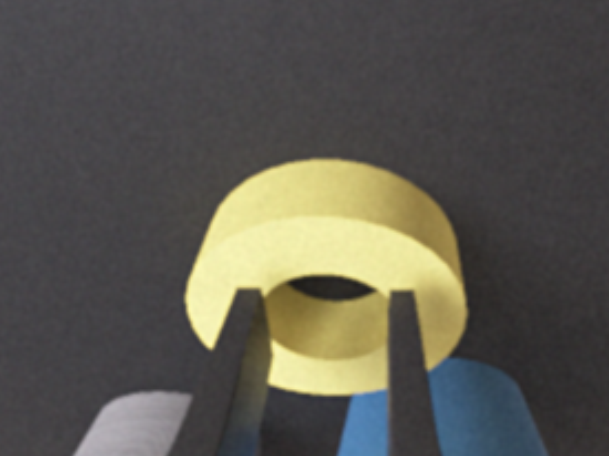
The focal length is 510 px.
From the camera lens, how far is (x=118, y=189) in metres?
0.124

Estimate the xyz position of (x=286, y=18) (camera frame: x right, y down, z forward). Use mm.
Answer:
(-3, -38, 92)

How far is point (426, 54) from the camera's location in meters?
0.092

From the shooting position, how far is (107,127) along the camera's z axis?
0.371 ft

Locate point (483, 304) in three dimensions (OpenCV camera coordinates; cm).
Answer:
(5.1, 2.1, 13.7)

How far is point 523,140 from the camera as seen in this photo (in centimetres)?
10.1

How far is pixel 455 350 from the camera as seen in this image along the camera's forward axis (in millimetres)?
152

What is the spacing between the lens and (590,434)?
0.585 ft

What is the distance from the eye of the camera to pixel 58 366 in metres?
0.179

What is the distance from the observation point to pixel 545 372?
15.5 centimetres

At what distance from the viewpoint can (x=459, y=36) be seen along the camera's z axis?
89mm
